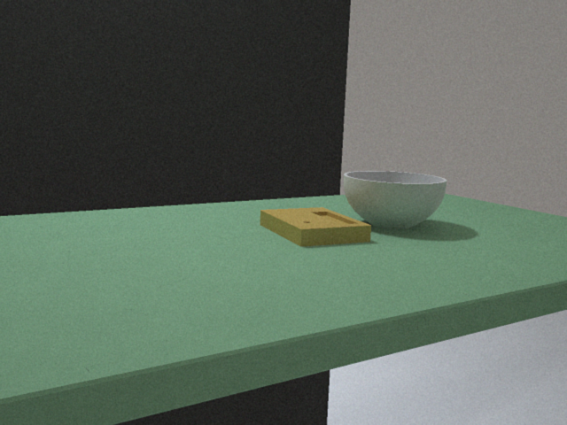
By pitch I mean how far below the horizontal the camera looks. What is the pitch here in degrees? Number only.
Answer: 10
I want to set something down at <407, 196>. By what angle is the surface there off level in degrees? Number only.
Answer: 82
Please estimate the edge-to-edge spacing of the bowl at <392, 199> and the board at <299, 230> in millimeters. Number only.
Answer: 23
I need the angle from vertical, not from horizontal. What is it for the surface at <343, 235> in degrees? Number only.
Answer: 0
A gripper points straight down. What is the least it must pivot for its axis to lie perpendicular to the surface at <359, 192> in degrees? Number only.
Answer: 81
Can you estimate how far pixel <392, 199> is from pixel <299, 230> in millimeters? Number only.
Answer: 134
